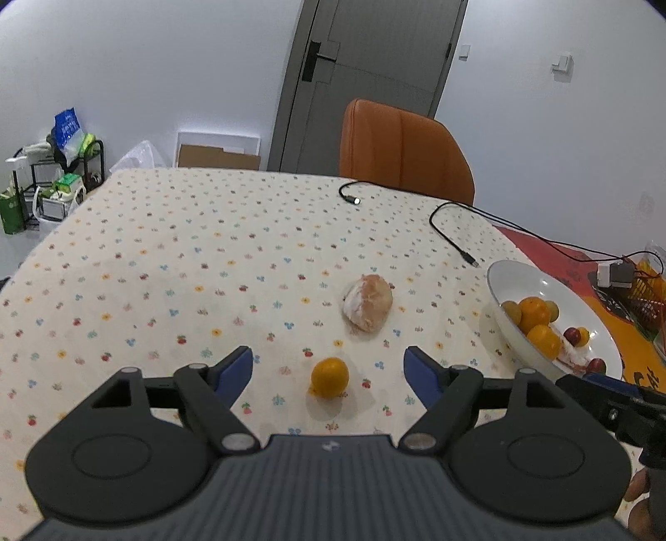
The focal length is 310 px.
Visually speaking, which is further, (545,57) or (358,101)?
(545,57)

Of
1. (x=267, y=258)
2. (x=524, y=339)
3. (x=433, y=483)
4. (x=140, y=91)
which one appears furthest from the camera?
(x=140, y=91)

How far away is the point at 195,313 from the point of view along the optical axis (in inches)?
8.55

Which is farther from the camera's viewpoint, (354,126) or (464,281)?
(354,126)

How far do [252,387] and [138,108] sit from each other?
5.706ft

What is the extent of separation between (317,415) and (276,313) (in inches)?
3.61

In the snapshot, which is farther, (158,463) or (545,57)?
(545,57)

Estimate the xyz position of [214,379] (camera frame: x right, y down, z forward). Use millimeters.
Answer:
(-40, 35, 97)

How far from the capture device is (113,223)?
0.283 m

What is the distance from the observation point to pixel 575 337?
26.8 centimetres

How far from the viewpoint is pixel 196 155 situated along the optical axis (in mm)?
1435

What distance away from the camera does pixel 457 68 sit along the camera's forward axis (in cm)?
134.8

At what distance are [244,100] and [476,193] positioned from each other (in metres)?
1.256

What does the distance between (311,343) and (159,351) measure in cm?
10.9

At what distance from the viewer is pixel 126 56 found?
40.79 inches

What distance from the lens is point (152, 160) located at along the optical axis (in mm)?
1257

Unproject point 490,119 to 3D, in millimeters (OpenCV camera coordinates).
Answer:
(751, -742, 1169)

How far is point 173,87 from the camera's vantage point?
1.235m

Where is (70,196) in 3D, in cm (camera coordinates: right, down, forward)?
(-124.2, -39.2, 105.5)

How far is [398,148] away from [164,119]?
1328 mm

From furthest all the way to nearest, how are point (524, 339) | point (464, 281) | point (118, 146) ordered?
1. point (118, 146)
2. point (464, 281)
3. point (524, 339)

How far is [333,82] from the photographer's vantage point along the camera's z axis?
1.403 meters

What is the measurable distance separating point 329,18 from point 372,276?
1603 millimetres
